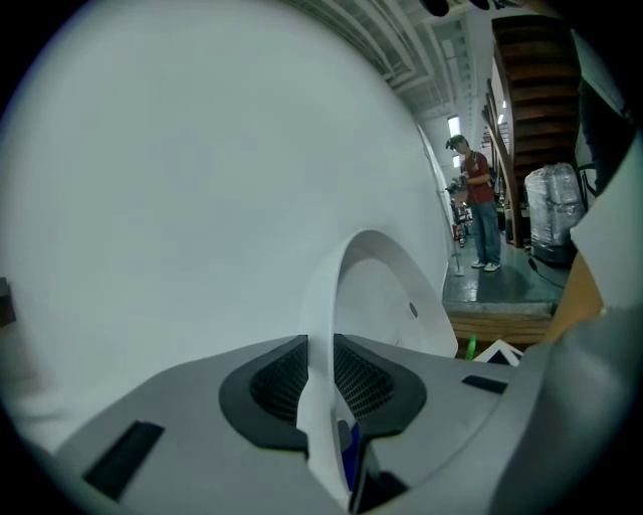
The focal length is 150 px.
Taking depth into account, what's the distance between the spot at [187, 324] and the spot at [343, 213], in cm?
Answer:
28.1 cm
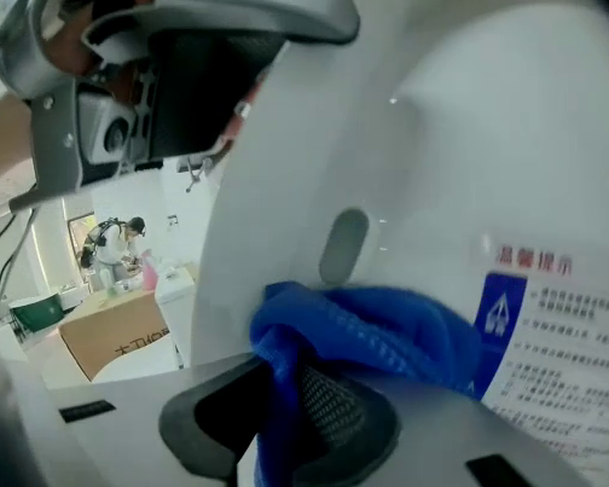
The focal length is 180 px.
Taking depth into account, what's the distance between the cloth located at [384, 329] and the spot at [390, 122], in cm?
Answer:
10.3 cm
